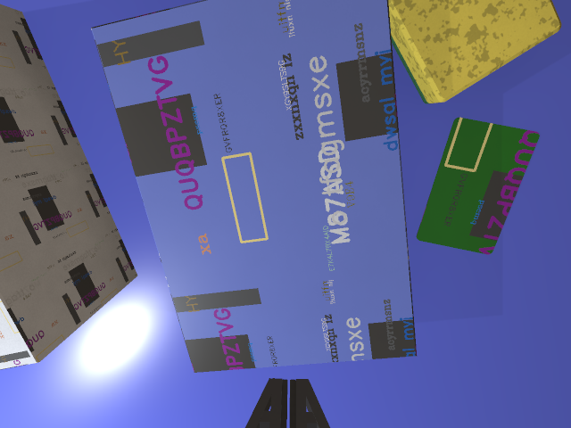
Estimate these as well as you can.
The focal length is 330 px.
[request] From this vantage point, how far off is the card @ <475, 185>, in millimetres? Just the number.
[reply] 220
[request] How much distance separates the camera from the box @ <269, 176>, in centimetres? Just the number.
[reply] 17.5
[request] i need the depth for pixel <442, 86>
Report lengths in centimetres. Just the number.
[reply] 17.9
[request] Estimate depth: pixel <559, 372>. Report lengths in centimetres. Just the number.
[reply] 25.4
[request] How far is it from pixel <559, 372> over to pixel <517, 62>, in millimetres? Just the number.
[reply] 233
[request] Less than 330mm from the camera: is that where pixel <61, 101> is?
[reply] yes
